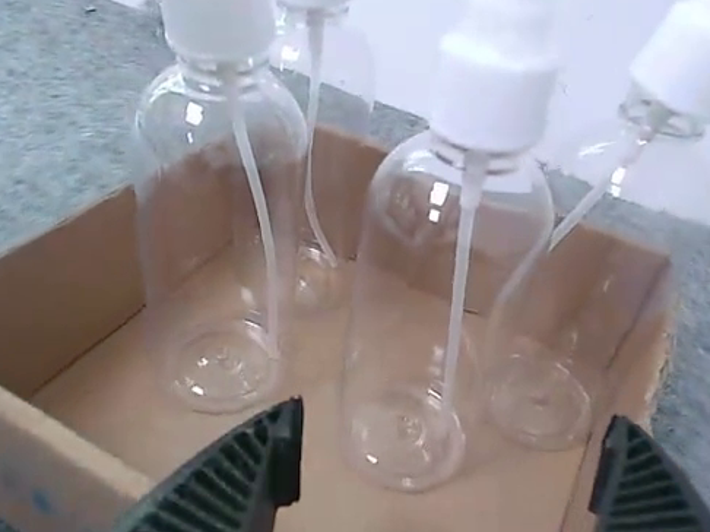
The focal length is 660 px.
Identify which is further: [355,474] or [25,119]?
[25,119]

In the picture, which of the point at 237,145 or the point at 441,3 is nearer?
the point at 237,145

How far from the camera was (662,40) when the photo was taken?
146 mm

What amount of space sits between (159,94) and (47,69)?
270 millimetres

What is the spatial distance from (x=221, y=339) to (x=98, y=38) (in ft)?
0.94

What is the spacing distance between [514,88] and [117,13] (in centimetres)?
41.5

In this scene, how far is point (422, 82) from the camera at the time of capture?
389mm

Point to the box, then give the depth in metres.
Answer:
[10,300], 0.175 metres

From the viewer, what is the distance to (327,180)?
0.783 feet

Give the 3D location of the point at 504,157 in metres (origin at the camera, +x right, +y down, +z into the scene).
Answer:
(0.030, -0.022, 0.130)

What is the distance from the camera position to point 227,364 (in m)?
0.22

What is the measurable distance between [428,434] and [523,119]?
4.54 inches

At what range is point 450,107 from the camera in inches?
5.11

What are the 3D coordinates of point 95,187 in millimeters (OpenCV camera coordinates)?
(-113, -34, 293)

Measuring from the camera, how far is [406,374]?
0.739 feet

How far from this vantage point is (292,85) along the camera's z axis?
19.1cm

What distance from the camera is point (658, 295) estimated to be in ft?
0.67

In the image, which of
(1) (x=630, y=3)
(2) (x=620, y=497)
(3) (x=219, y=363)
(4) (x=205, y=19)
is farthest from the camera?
(1) (x=630, y=3)
